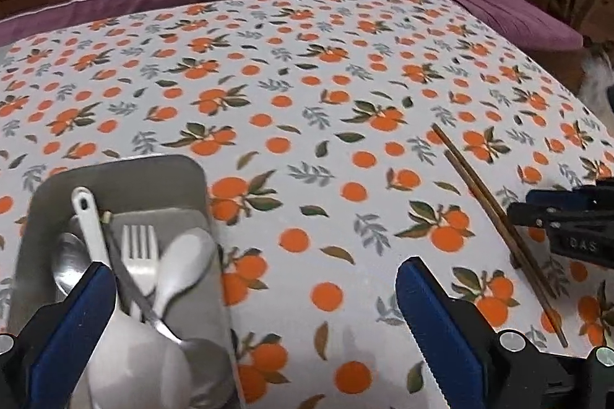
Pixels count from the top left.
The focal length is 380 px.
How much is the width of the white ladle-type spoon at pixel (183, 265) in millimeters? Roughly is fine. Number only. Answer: 29
